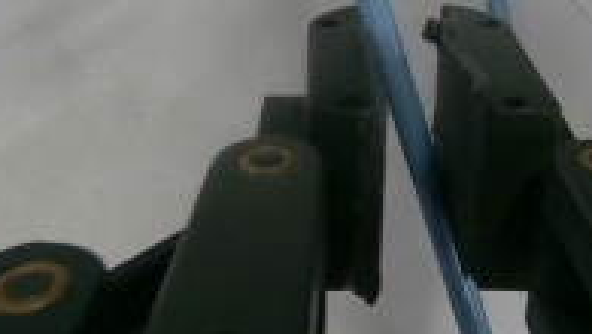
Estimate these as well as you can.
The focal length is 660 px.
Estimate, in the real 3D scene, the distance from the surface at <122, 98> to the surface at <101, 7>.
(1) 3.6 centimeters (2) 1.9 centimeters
(2)
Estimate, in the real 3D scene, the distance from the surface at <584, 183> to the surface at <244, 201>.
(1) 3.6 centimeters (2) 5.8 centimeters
(1)
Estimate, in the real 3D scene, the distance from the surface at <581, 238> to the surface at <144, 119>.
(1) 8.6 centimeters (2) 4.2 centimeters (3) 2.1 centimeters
(1)
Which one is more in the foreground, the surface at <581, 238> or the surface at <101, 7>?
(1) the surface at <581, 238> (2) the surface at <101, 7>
(1)
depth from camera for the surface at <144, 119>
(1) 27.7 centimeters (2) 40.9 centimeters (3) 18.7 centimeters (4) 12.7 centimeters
(4)
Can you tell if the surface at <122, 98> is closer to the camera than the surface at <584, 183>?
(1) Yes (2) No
(2)
